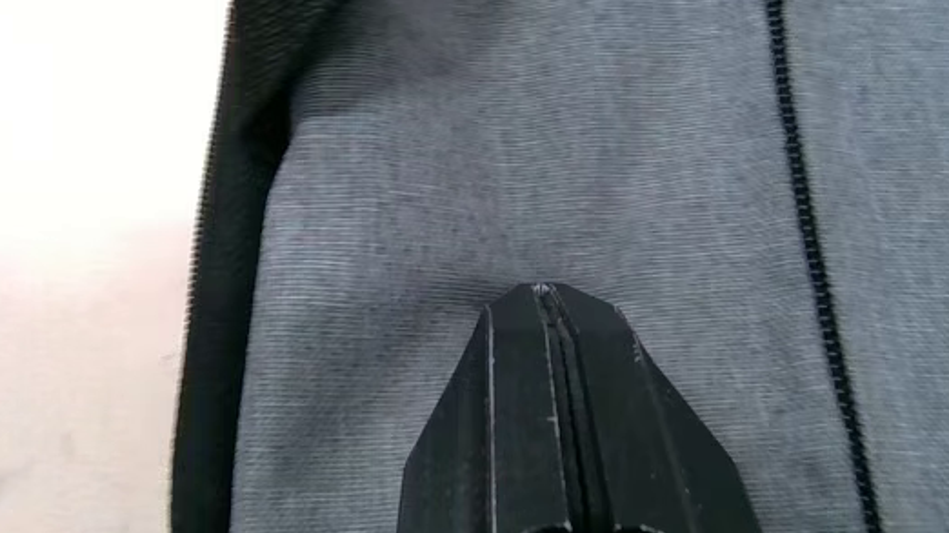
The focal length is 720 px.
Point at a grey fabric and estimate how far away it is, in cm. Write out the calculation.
Pixel: (540, 106)
Opposite edges: (262, 247), (800, 247)
Apparent size = 800 - 262 = 538 px
Physical size ≈ 7.4 cm
Distance from the camera = focal length · physical size / apparent size = 720 · 7.4 / 538 = 9.9 cm
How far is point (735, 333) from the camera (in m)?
0.096
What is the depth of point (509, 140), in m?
0.104
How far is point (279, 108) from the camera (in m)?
0.101
